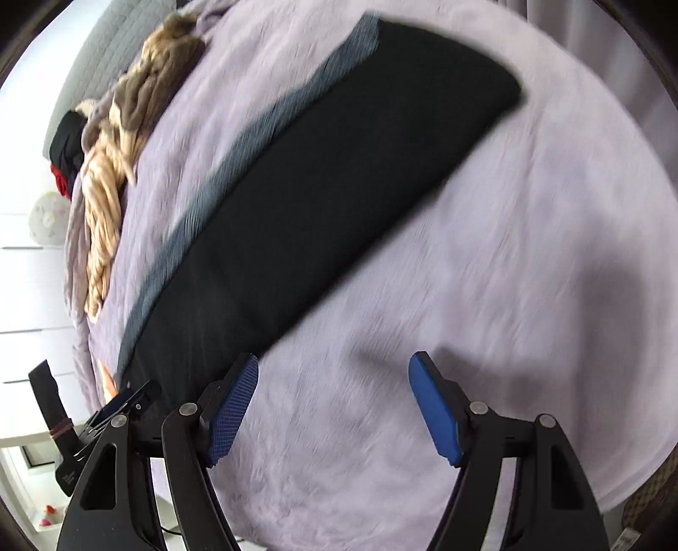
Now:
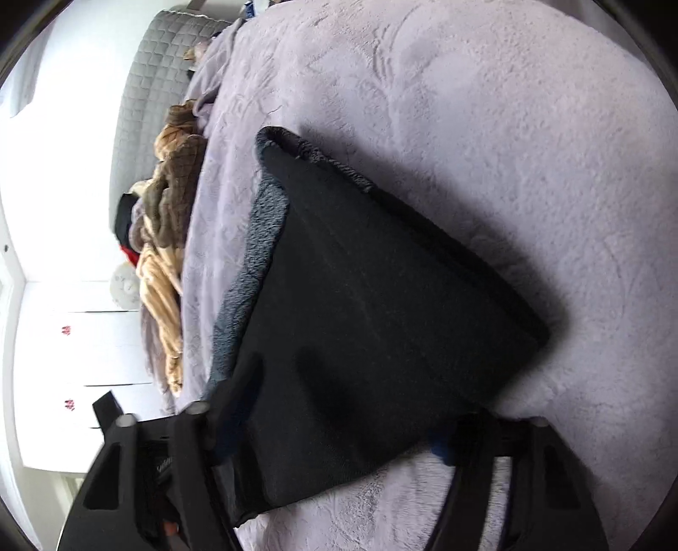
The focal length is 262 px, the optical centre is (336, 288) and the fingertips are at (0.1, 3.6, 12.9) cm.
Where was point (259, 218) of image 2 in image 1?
[342, 51]
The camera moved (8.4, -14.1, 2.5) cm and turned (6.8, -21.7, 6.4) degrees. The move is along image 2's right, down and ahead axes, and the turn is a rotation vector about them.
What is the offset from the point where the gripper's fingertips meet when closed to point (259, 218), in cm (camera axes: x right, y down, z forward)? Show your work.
Same point in image 1: (342, 51)
Lens distortion: large, but it mostly cancels out here
With the camera's turn undone = (342, 51) rotated by (-6.8, 21.7, -6.4) degrees = (416, 86)
Parallax in x = 416 - 259 = 157 px
Pixels from centre = 416 - 336 = 80 px
Depth = (focal length * move right - pixels from centre * move ahead) / parallax = (262 * 8.4 - 80 * 2.5) / 157 = (2200.8 - 200) / 157 = 2000.8 / 157 = 12.7 cm
Right of the camera: about -3.9 cm
Down from the camera: about -3.6 cm
From the fingertips = (right, down, depth) - fingertips = (-3.9, -3.6, 12.7) - (0.1, 3.6, 12.9) = (-4.0, -7.2, -0.2) cm
Would closing now pinch that exact spot? no
